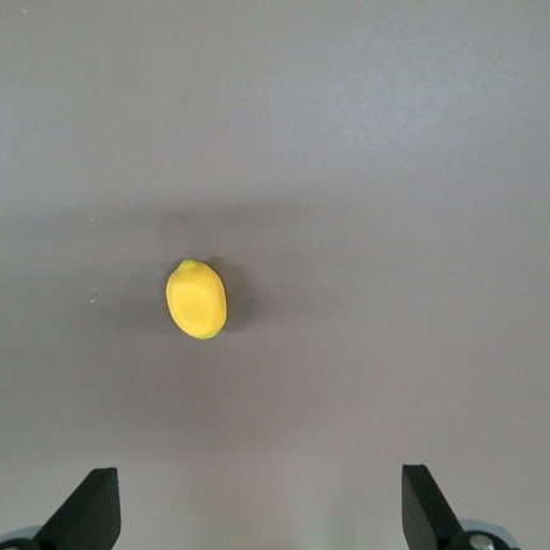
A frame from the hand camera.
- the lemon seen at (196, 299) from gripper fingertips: 361 millimeters.
